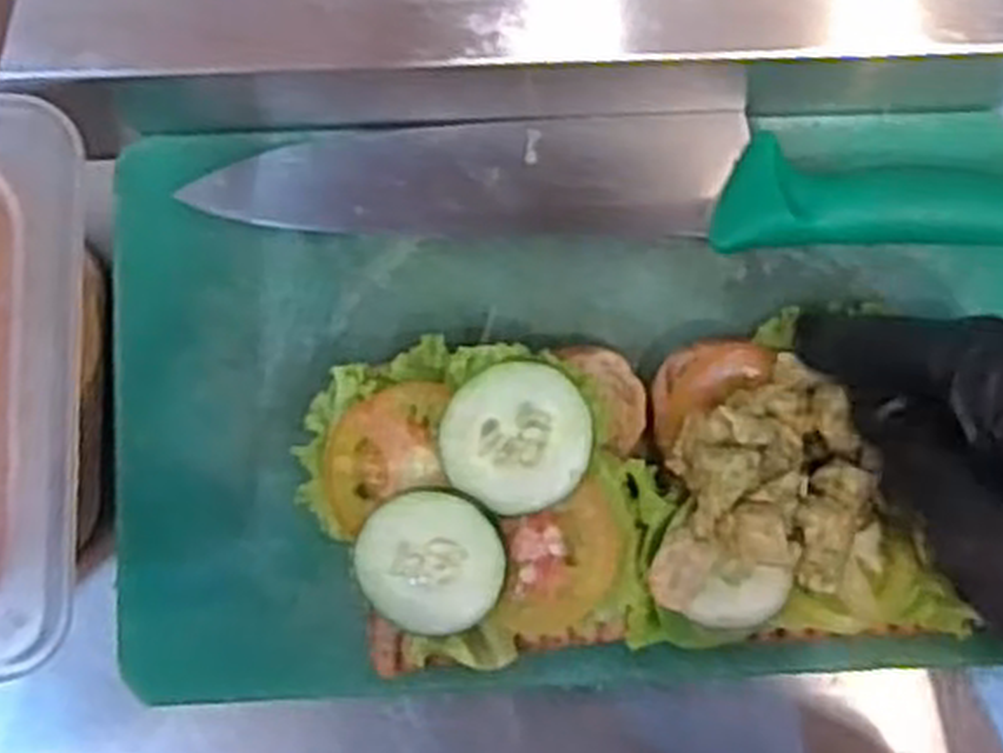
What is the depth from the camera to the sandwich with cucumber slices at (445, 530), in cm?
41.2
